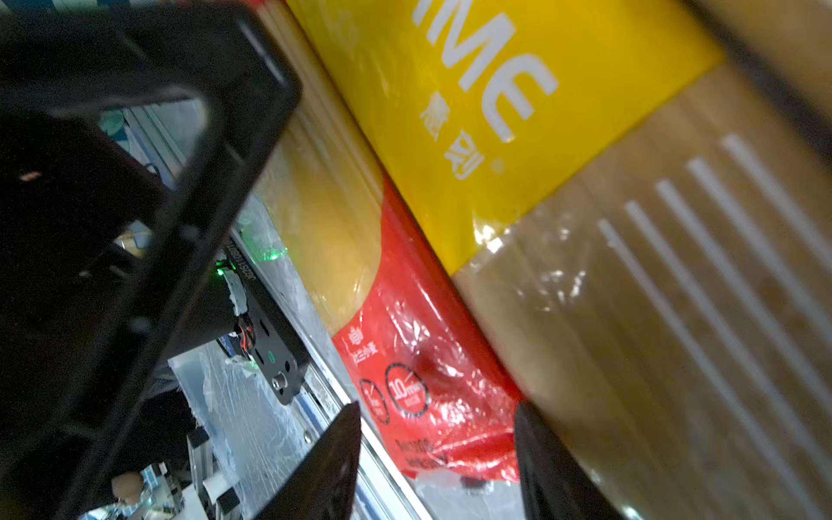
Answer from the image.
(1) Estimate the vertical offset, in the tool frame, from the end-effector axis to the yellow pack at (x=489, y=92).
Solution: 3.5 inches up
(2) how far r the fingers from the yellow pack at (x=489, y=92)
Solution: 3.5 inches
